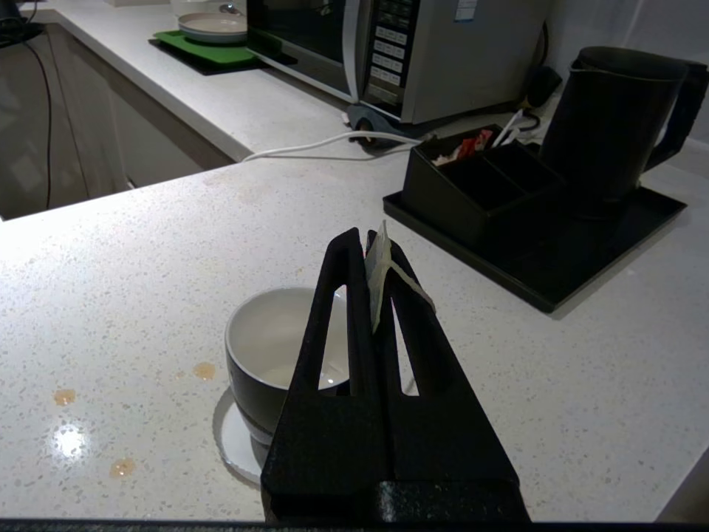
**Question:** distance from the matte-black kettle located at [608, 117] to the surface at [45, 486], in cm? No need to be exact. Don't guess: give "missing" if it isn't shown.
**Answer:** 66

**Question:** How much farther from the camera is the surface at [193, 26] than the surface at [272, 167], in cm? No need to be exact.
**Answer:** 42

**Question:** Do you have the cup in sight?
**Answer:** Yep

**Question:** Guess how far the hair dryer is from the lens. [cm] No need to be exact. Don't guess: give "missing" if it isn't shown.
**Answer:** missing

